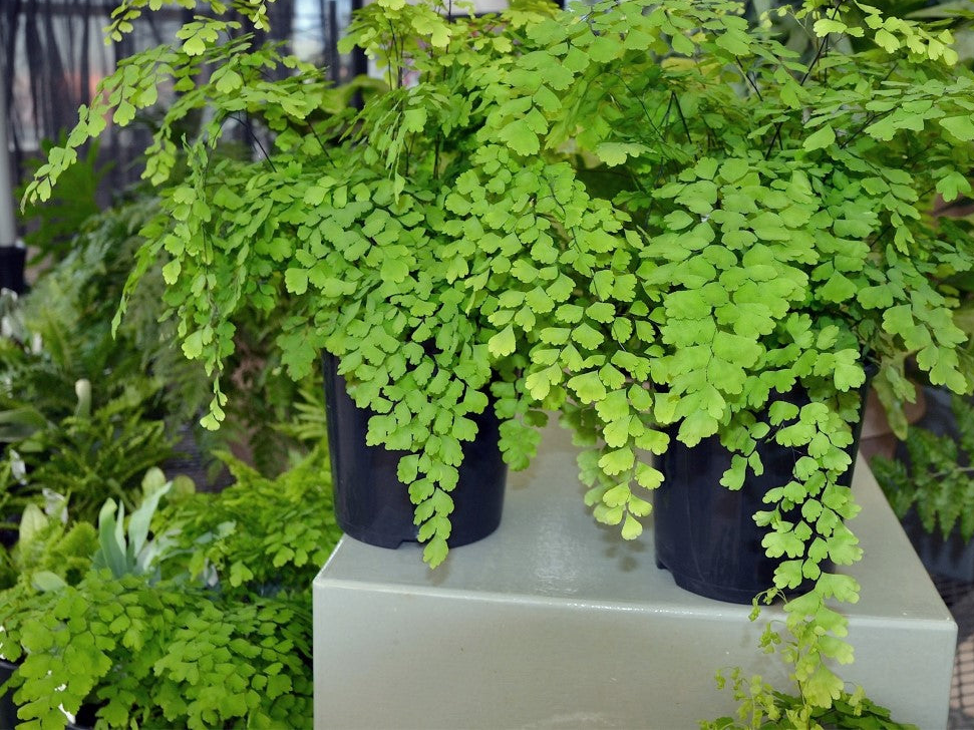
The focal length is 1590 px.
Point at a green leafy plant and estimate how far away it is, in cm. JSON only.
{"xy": [784, 224], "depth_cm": 135.9}
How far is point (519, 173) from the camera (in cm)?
140.9
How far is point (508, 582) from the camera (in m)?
1.559
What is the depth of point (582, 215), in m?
1.382
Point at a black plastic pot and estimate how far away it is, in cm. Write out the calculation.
Position in the image: (722, 515)
Edges: (676, 584), (867, 383)
Span in pixels = √((867 - 676)² + (584 - 383)²) = 277 px
Physical span ≈ 26.0 cm
Depth = focal length · physical span / span in pixels = 1590 · 26.0 / 277 = 149.2 cm
